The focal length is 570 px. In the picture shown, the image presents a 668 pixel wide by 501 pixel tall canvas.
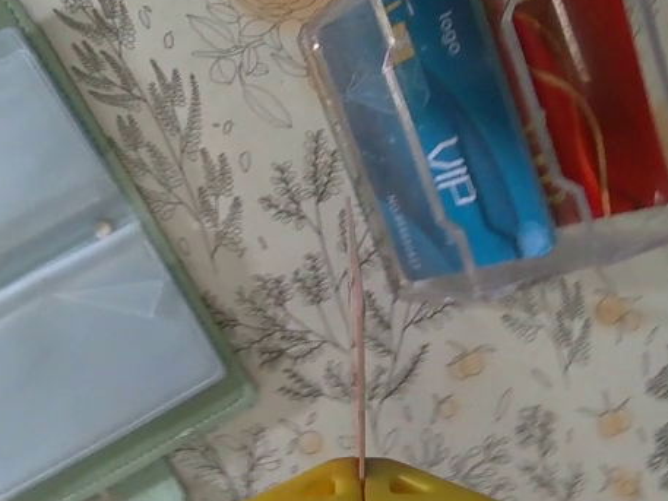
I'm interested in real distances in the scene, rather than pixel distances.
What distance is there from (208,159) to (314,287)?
59 millimetres

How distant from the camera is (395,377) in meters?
0.216

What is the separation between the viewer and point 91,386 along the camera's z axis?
0.197m

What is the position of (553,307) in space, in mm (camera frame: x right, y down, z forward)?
(86, 22, 221)

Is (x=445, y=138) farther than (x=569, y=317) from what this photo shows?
No

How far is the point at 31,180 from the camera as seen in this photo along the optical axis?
189 millimetres

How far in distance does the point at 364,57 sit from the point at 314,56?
0.023 meters

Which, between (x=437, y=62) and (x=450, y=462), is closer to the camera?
(x=437, y=62)

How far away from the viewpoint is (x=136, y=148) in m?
0.200

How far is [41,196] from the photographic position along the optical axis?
190 millimetres

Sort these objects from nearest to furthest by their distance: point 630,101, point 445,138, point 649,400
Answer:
1. point 630,101
2. point 445,138
3. point 649,400

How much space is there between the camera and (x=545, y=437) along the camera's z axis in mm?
225

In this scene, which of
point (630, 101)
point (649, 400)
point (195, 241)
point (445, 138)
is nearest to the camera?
point (630, 101)

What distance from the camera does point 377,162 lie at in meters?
0.196

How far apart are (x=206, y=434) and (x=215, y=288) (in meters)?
0.055

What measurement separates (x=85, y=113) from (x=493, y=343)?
0.169 m

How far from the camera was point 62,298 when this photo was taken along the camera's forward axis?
194 mm

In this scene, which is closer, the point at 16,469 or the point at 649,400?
the point at 16,469

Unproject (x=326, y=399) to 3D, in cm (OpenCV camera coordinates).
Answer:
(-0.3, 5.6, 21.4)

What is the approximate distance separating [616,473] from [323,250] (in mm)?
155

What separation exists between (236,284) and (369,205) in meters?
0.056

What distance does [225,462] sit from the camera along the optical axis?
0.212 metres

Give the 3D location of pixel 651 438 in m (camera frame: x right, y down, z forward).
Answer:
(0.133, 0.079, 0.230)
